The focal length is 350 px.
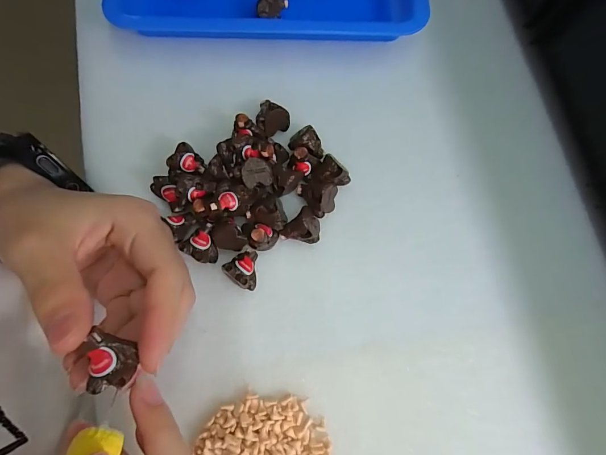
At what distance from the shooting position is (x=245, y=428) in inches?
7.48

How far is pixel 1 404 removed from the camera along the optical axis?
6.65 inches

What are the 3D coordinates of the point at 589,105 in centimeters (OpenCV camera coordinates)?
(23.7, -10.1, 29.3)

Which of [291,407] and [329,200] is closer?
[291,407]

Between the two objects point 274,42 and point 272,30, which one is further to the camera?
point 274,42

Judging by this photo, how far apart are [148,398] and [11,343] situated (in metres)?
0.09

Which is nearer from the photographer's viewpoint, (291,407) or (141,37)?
(291,407)

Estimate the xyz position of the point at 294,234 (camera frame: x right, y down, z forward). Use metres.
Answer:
(-0.005, 0.004, 0.216)

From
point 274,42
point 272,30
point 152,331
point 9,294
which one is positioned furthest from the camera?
point 274,42

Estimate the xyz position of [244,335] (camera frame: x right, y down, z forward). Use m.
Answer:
(-0.036, 0.066, 0.216)

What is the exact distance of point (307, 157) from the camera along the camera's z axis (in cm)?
22.2

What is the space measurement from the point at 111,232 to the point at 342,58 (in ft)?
0.67

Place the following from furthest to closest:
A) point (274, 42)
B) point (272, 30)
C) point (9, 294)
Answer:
1. point (274, 42)
2. point (272, 30)
3. point (9, 294)

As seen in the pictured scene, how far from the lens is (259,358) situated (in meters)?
0.21

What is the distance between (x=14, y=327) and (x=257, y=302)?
127 mm

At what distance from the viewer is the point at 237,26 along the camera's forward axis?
9.18 inches

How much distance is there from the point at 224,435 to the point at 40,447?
0.289ft

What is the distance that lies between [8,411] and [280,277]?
150mm

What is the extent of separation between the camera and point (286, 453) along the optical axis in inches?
7.41

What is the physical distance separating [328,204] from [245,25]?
5.15 inches

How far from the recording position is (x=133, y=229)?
16.5 centimetres

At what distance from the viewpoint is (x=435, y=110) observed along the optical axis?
0.978 ft

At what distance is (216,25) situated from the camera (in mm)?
234
